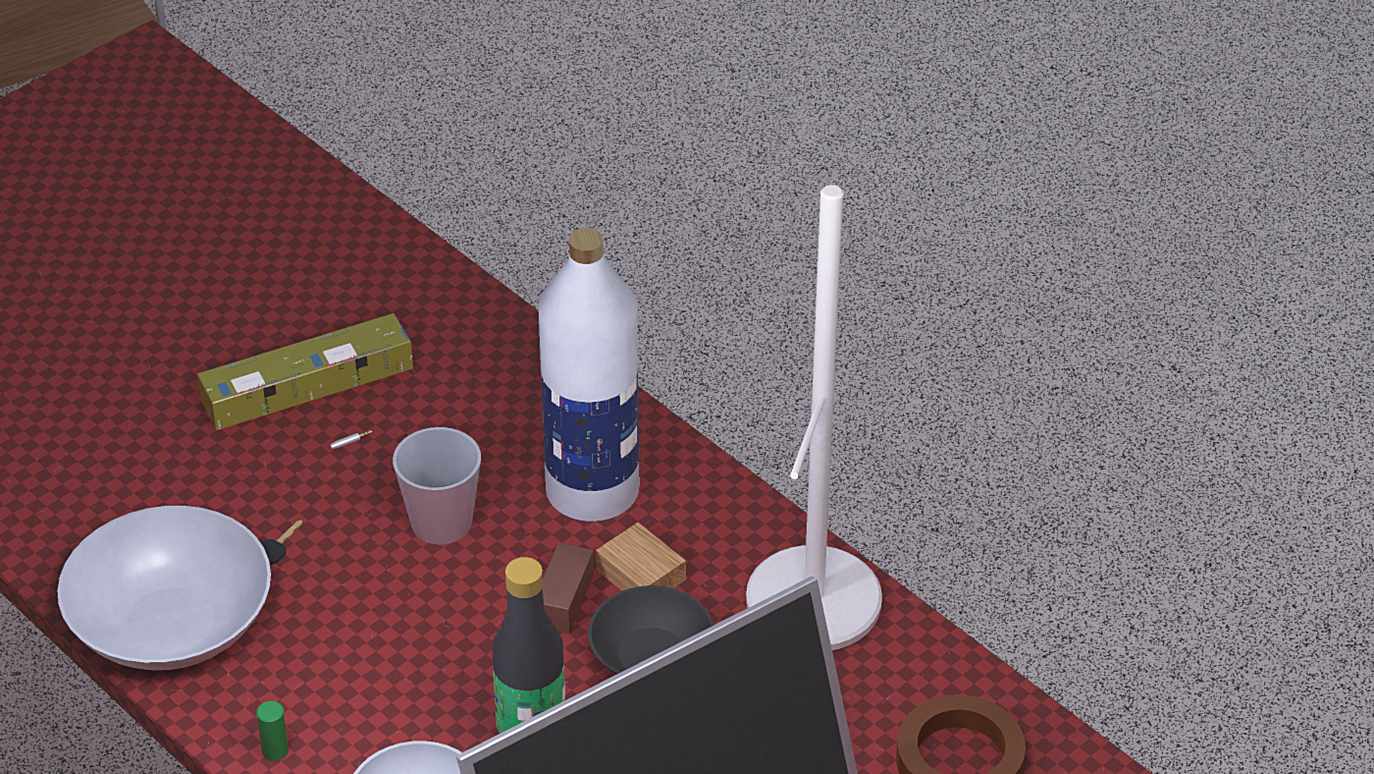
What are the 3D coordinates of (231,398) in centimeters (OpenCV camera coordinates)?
(-43.4, 1.1, 305.9)

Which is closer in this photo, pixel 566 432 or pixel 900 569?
pixel 566 432

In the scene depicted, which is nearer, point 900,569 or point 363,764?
point 363,764

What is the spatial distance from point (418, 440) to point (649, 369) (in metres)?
1.190

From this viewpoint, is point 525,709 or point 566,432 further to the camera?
point 566,432

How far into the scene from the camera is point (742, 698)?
265.6 centimetres

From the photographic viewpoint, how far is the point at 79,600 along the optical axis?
9.448ft

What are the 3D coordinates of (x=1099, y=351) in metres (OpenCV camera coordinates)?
(0.534, -0.046, 4.159)

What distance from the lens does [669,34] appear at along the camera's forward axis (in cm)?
463.1

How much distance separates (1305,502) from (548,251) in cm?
105.4

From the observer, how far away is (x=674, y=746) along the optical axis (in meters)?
2.632

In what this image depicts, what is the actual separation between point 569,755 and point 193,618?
485 mm

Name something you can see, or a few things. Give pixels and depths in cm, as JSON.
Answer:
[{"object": "bottle", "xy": [526, 650], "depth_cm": 267.1}, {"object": "cup", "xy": [439, 482], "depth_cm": 299.6}]

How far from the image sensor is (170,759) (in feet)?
12.042

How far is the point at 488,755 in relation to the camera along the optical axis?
2.536 m

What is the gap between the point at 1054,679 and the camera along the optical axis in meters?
3.760

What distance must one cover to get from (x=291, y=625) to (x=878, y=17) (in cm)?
201.6

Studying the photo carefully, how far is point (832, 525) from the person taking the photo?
3.937 meters
